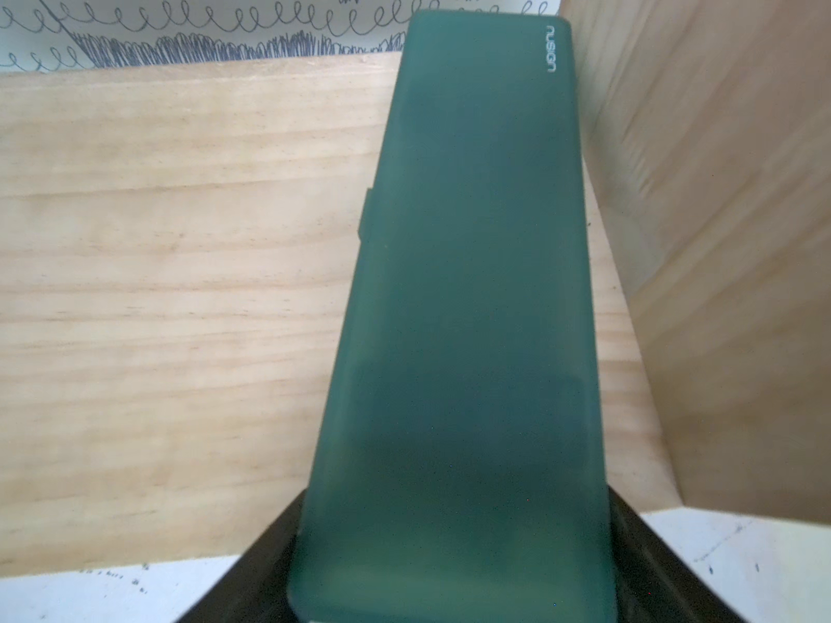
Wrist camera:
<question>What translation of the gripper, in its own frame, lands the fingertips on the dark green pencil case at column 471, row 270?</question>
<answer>right 0.2 inches / up 2.1 inches / forward 1.1 inches</answer>
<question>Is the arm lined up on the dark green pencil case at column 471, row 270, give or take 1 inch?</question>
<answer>no</answer>
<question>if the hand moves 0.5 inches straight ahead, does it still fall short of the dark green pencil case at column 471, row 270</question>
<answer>yes</answer>
